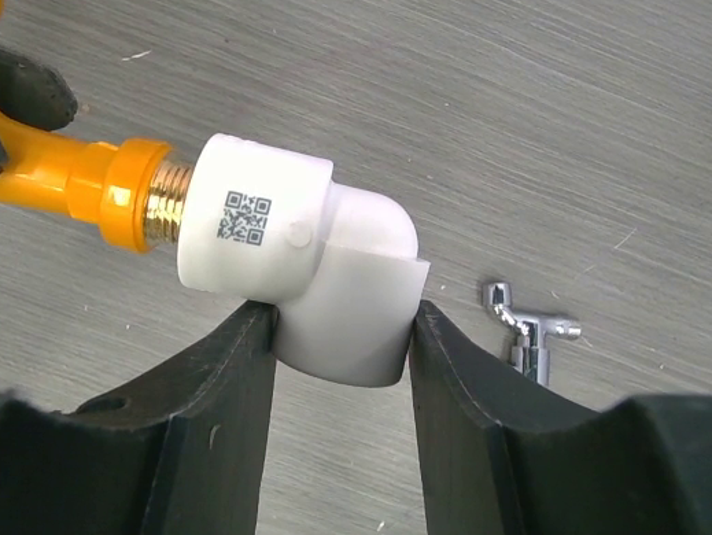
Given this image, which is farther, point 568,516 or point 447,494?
point 447,494

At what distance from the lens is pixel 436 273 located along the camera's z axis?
0.437m

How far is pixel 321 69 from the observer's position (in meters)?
0.432

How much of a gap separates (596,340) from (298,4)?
1.220 feet

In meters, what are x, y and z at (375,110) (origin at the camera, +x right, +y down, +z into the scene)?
(0.016, -0.129, 0.436)

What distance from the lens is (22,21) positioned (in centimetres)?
40.7

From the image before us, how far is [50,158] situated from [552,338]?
0.406m

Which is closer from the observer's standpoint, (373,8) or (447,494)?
(447,494)

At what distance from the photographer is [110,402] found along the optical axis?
0.075 metres

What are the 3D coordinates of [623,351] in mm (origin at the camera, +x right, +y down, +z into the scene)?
(224, 70, 452)

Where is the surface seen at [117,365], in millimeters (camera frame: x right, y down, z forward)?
(-182, 74, 409)

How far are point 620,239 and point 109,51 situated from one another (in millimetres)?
447

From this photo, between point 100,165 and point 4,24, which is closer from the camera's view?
point 100,165

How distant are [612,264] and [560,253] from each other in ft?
0.154

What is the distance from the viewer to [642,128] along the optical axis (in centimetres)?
45.9

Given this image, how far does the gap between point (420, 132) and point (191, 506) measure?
40.3 centimetres

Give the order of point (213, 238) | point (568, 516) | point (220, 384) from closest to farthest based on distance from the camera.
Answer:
point (568, 516), point (220, 384), point (213, 238)

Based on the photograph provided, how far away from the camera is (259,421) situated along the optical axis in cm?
11.7

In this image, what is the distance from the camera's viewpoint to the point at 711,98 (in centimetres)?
46.7

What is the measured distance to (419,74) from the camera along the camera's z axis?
17.33 inches

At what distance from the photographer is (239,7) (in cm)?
42.6

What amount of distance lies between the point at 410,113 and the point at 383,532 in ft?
1.101

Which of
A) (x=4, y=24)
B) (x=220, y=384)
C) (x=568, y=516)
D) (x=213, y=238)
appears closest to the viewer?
(x=568, y=516)
